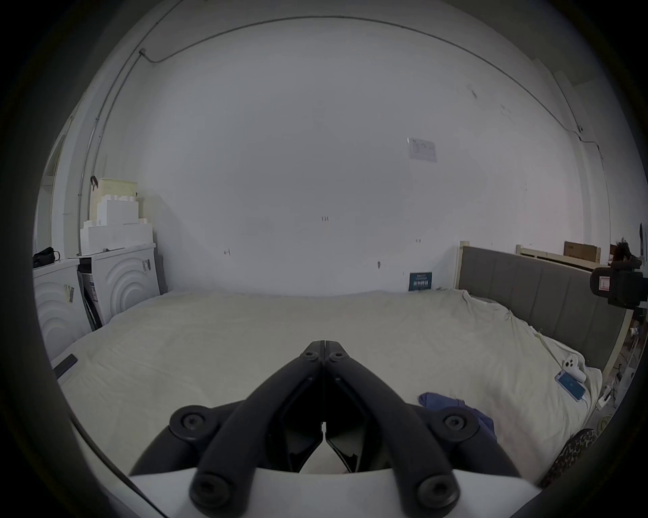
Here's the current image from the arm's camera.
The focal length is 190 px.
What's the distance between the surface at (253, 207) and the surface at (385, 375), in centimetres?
about 111.3 cm
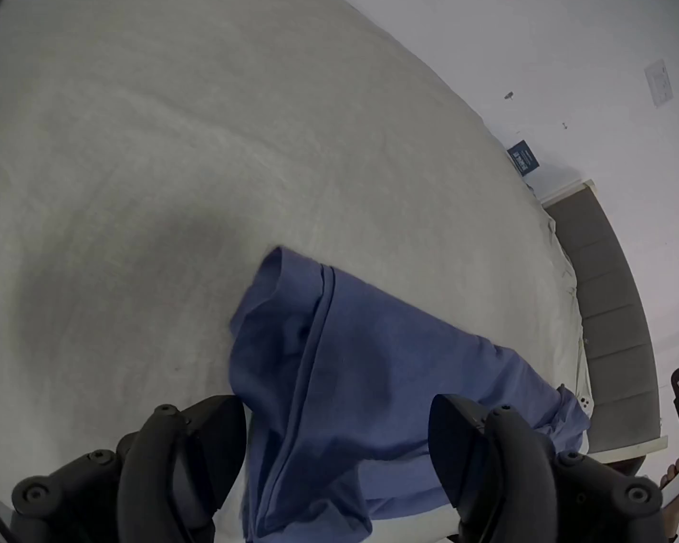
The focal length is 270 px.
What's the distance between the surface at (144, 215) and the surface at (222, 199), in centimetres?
about 4.3 cm
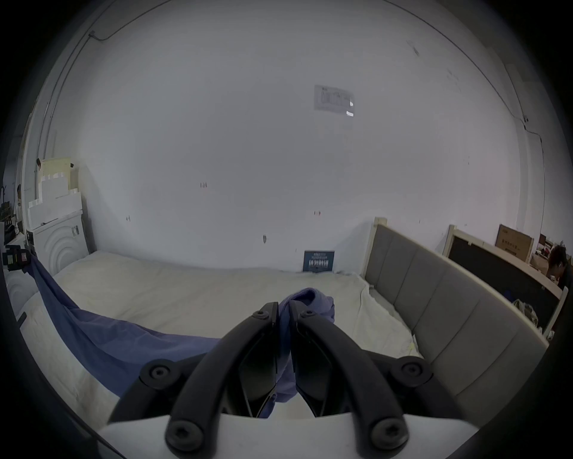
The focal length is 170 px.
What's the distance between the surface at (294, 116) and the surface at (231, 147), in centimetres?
about 35.4 cm
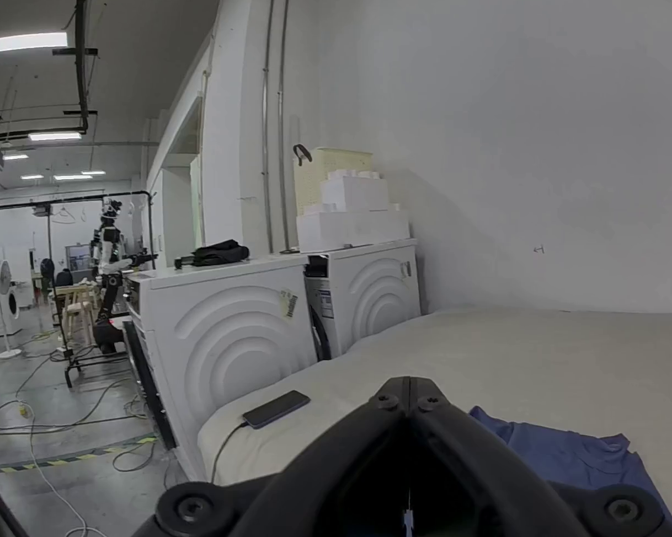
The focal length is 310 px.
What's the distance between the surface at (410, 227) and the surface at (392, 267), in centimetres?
about 38.2 cm
